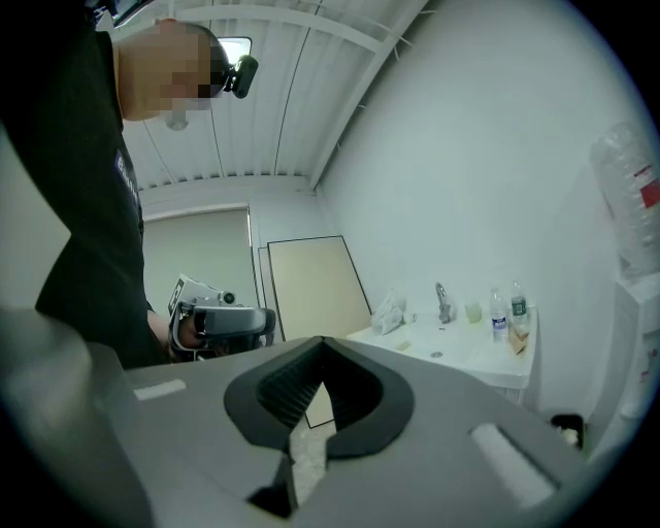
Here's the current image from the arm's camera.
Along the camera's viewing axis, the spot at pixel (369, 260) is 5 ft out.
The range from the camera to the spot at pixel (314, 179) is 7 ft.
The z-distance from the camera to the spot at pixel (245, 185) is 6 ft.
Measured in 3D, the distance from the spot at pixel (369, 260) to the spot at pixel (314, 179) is 5 ft.
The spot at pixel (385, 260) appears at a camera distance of 4 ft.
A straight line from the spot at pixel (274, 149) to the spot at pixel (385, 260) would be 6 ft long.
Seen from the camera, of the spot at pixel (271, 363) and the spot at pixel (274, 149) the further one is the spot at pixel (274, 149).
